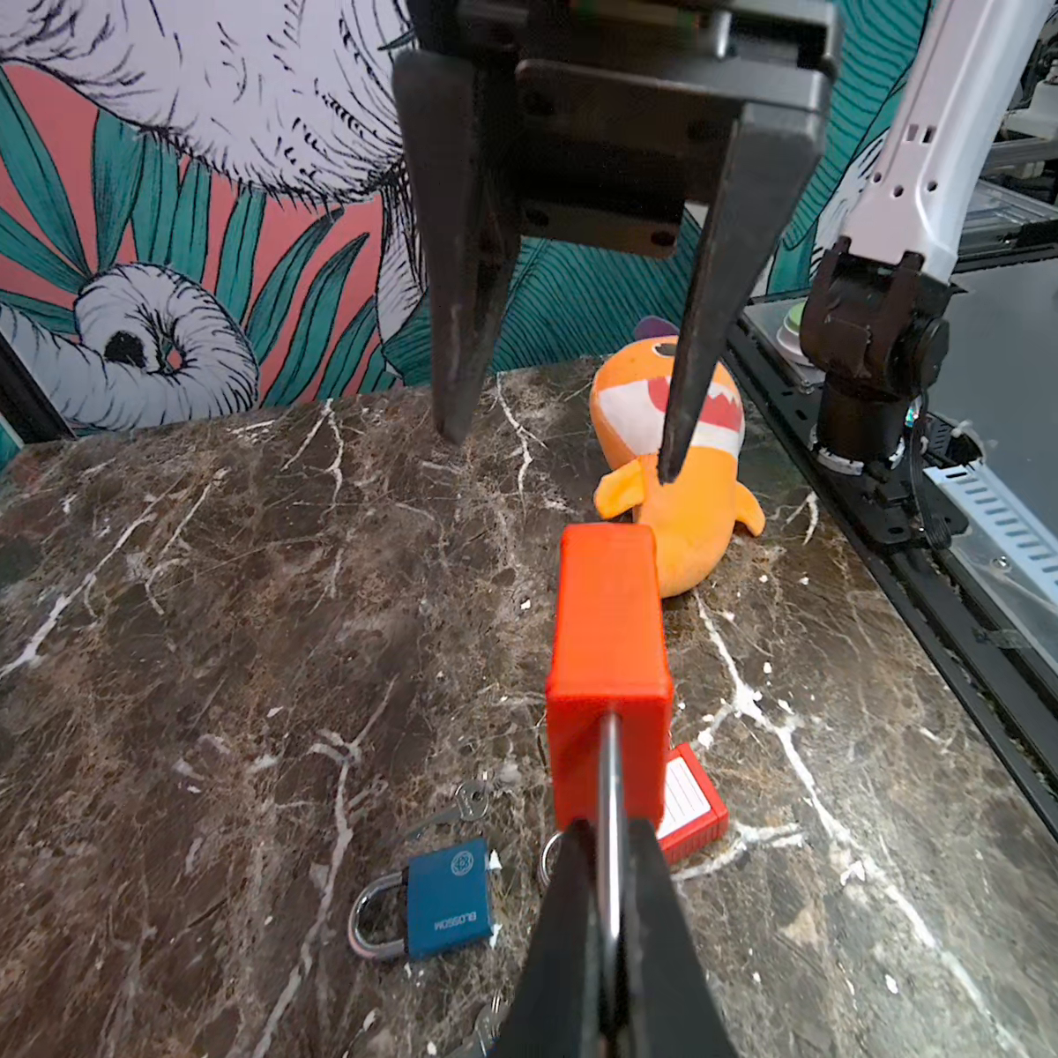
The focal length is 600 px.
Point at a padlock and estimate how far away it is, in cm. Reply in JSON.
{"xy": [448, 909], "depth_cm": 25.6}
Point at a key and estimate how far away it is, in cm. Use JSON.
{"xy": [465, 809], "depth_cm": 29.9}
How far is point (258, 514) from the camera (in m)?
0.487
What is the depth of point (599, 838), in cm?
8.1
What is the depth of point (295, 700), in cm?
35.4
